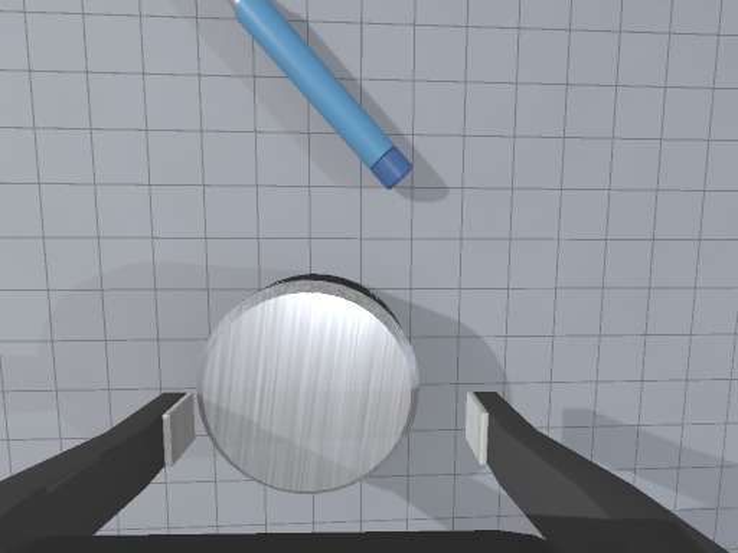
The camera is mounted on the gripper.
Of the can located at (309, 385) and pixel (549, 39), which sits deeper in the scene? Pixel (549, 39)
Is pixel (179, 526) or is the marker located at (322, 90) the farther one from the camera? Pixel (179, 526)
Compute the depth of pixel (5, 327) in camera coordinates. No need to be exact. About 162 mm
